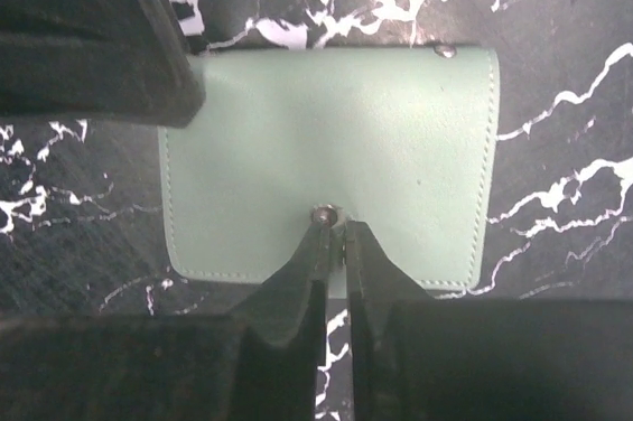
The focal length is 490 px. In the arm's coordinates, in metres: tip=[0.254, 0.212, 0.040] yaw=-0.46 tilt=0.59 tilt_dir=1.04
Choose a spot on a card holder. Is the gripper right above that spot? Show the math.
Card holder: at (352, 147)
Spot straight below the gripper: (336, 201)
Gap right in the picture ≈ 0.005 m
Gap up in the picture ≈ 0.024 m
Picture right, in the arm's axes = (cos(yaw), sin(yaw)) = (cos(-0.46), sin(-0.46)) = (0.896, -0.444)
Picture up, in the arm's axes = (-sin(yaw), cos(yaw)) = (0.444, 0.896)
Move = gap right · picture right + gap up · picture up = 0.005 · (0.896, -0.444) + 0.024 · (0.444, 0.896) = (0.015, 0.019) m
Goal = tip + move = (0.254, 0.212) + (0.015, 0.019) = (0.269, 0.231) m
Length of the move = √(0.015² + 0.019²) = 0.024 m
Lined up (within 0.02 m)? 0.024 ≥ 0.02, so no
